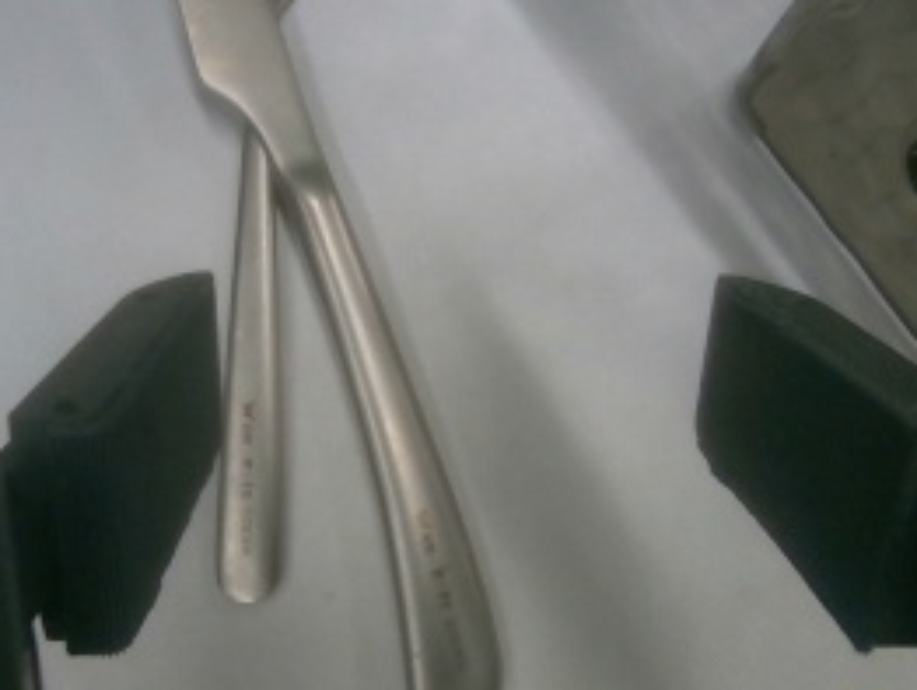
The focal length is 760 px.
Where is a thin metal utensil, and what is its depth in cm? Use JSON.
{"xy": [229, 15], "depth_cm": 17.3}
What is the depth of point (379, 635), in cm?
14.7
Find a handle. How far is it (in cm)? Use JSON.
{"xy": [250, 418], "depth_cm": 15.8}
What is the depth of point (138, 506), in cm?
7.2
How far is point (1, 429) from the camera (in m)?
0.161
